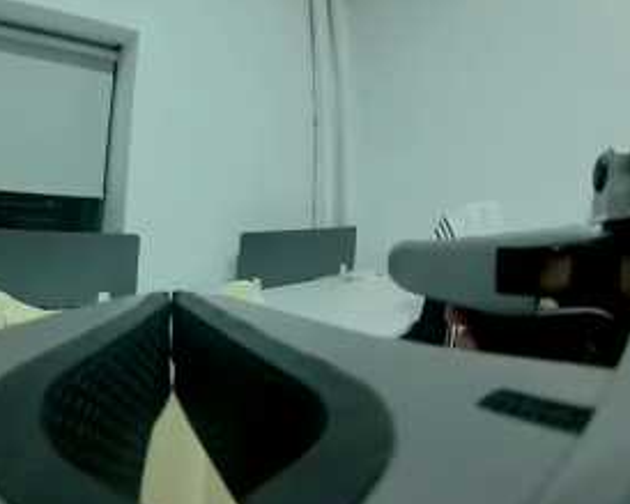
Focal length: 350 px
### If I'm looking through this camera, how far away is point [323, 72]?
Approx. 177.2 cm.

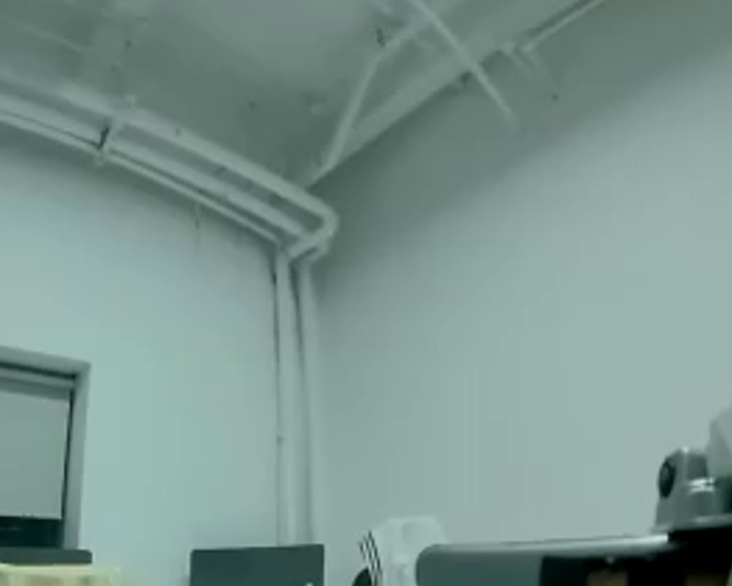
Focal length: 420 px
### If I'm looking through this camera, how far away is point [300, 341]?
Approx. 246.0 cm.

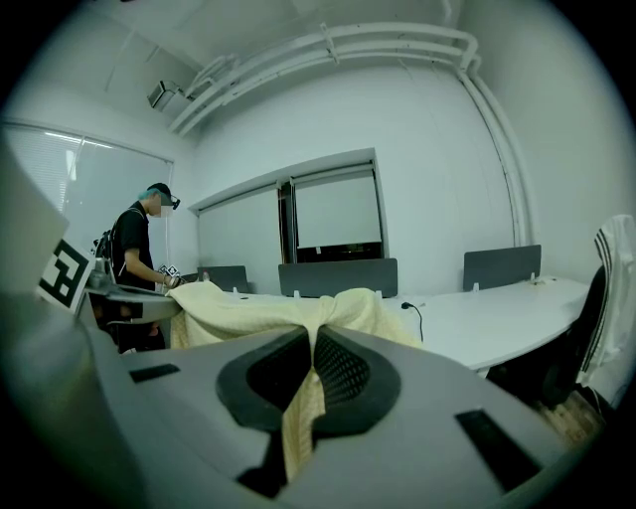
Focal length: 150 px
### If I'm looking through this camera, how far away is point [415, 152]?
Approx. 80.0 cm.

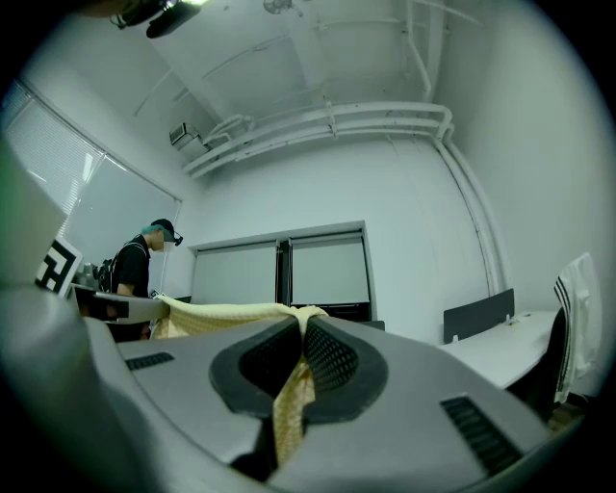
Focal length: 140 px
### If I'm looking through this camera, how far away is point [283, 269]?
Approx. 140.6 cm.

